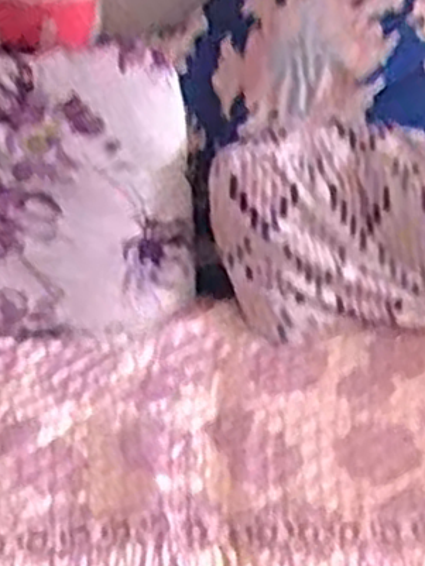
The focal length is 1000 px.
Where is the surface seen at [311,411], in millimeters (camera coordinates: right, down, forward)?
(153, 198, 1533)

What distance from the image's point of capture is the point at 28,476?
143.6 cm

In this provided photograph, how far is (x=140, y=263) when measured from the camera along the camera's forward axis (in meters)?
1.603

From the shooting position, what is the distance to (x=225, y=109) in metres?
1.626

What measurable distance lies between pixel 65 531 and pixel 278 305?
0.523 meters

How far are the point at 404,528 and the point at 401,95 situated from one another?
0.707 meters

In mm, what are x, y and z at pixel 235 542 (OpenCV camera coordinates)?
(32, 361, 1363)

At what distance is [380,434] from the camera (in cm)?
148.6

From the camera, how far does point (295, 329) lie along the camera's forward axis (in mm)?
1637

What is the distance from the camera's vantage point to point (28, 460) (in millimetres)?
1454

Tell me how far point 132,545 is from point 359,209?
64.8 centimetres

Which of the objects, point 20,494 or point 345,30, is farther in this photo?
point 345,30

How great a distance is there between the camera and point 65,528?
1.340m

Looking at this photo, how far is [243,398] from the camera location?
1560mm

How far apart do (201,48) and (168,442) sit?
0.625 metres

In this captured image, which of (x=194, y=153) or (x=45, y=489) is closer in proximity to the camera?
(x=45, y=489)

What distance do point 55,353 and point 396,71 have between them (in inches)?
27.58

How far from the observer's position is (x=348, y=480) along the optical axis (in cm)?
139.4

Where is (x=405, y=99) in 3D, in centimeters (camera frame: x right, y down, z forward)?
(31.2, -29.2, 166.8)

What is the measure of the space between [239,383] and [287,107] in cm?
44.3

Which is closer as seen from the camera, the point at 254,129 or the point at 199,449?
the point at 199,449
